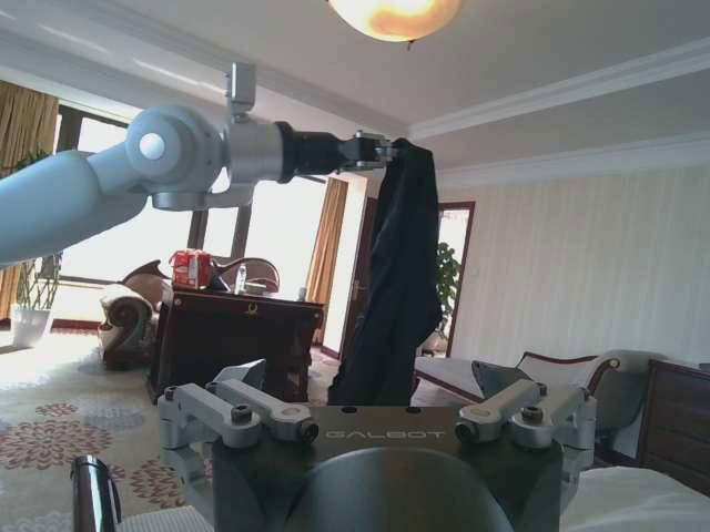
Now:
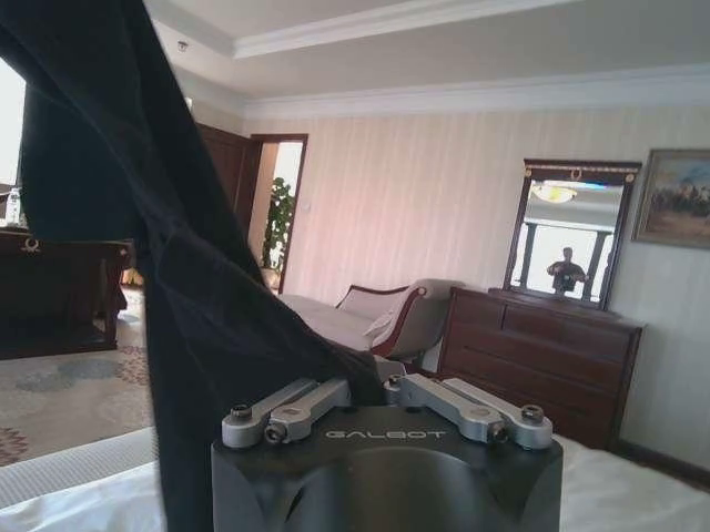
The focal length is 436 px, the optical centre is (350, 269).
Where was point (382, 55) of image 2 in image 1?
[556, 124]
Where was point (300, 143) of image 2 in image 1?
[466, 210]
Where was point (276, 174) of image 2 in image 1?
[441, 240]
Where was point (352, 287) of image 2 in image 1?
[526, 354]
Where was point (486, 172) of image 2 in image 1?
[685, 232]
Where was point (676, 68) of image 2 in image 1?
out of view
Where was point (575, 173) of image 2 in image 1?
out of view
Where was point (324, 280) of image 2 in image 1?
[494, 346]
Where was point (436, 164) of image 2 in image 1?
[620, 226]
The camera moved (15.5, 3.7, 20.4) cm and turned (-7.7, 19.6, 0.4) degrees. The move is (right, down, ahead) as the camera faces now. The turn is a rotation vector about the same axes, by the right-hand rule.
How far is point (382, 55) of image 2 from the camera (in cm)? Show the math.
Match in image 1: (556, 124)
Lens distortion: small
Without the rotation = (556, 124) rotated by (7.7, -19.6, -0.4) degrees = (398, 72)
Shift in y = 72 - 55 = 17 px
Pixels from centre = 72 - 269 = -197 px
Depth = (focal length · move down - pixels from centre · move ahead) / shift = (436 · 3.7 - (-197) · 20.4) / 17 = (1613.2 - (-4018.8)) / 17 = 5632 / 17 = 331.3 cm
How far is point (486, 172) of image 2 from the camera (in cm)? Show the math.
Match in image 1: (685, 232)
Lens distortion: small
Without the rotation = (685, 232) rotated by (7.7, -19.6, -0.4) degrees = (494, 181)
Shift in y = 181 - 172 = 9 px, too small to triangulate
Depth by eye ≈ 346.8 cm
